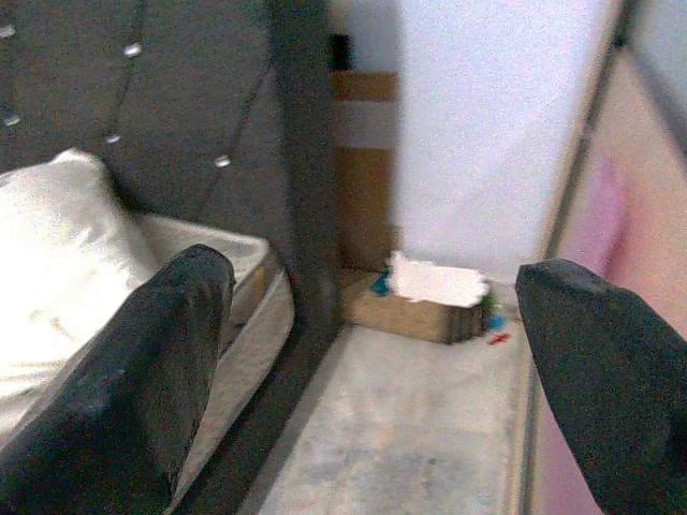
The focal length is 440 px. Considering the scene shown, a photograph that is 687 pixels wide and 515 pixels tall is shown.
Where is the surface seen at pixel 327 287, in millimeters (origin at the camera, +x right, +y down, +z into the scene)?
(-33, 77, 1005)

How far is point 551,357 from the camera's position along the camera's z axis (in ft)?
0.296

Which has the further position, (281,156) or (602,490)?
(281,156)

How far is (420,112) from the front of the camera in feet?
3.325

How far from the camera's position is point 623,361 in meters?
0.066

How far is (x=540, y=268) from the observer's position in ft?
0.314

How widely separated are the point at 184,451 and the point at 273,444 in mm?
917

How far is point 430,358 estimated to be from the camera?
1.100 meters

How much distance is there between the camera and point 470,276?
3.850 feet

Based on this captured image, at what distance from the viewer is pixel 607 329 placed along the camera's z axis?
0.070m

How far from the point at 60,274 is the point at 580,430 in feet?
1.931

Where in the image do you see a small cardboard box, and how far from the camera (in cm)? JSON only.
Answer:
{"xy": [428, 307], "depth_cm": 110.7}

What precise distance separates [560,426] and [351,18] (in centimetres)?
102.8

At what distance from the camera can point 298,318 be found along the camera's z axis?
913 millimetres

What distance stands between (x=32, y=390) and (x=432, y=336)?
86.7 cm

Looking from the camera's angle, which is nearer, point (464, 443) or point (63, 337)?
point (63, 337)

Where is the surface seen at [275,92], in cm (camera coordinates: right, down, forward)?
(-10.1, -24.1, 65.9)

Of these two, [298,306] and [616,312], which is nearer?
[616,312]
